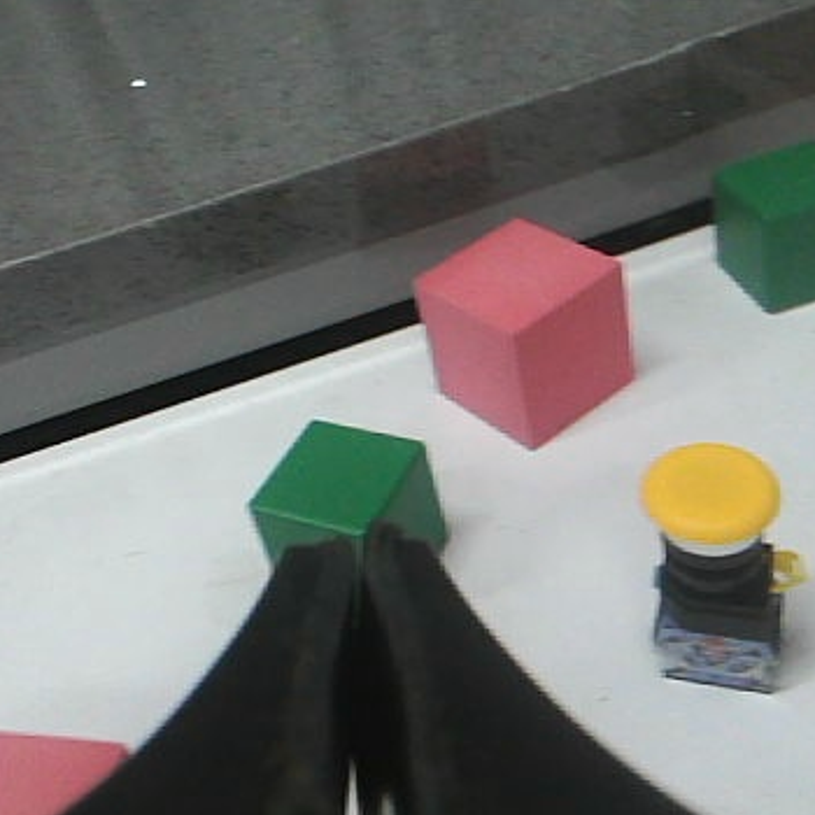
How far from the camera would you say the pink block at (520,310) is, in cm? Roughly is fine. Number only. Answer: 44
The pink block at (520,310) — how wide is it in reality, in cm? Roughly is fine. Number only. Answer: 9
